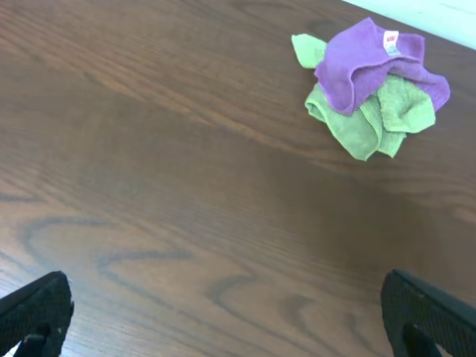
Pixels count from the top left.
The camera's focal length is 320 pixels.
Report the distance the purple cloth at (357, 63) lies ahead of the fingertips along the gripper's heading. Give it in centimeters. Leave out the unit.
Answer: 38.5
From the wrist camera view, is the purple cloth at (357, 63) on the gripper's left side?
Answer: No
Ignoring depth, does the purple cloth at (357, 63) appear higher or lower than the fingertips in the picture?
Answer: Higher
